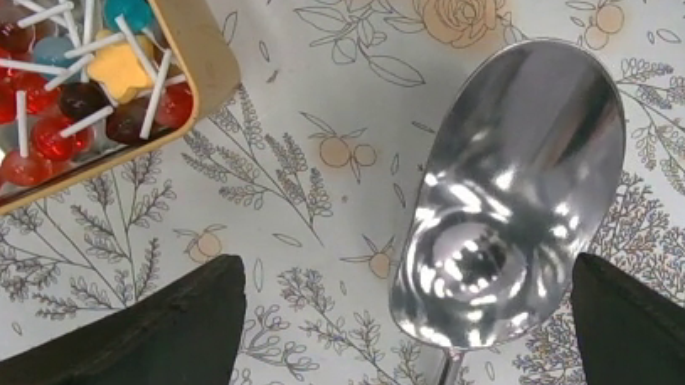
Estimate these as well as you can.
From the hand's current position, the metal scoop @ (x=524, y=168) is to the right.
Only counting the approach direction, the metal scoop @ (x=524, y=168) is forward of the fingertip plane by 1.5 inches.
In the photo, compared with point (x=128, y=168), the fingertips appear lower.
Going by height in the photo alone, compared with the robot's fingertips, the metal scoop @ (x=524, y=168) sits higher.
